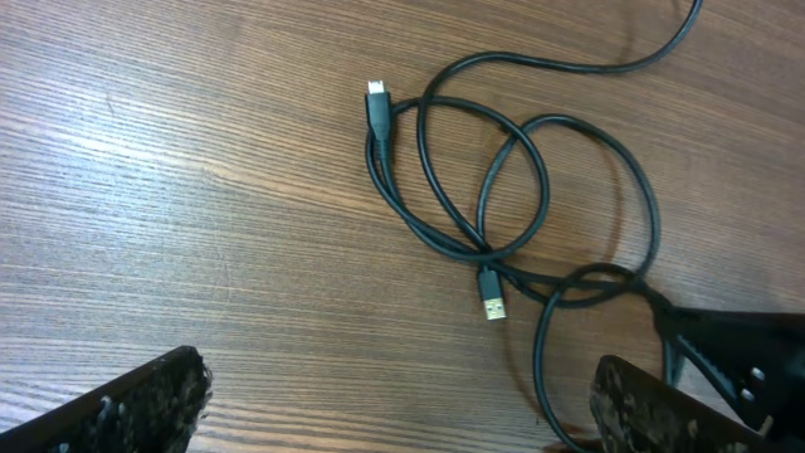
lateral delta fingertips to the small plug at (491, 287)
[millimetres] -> right by 56
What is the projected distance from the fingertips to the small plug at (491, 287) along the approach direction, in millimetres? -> 145
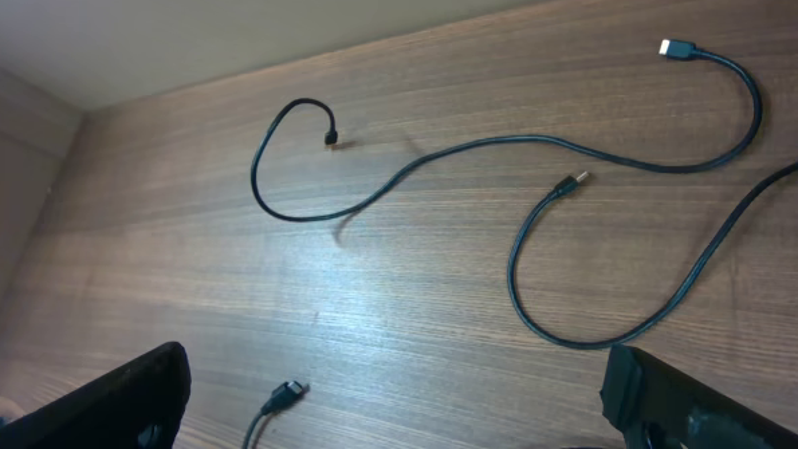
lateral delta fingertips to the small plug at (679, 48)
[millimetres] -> right by 252
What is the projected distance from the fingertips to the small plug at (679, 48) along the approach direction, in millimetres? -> 354
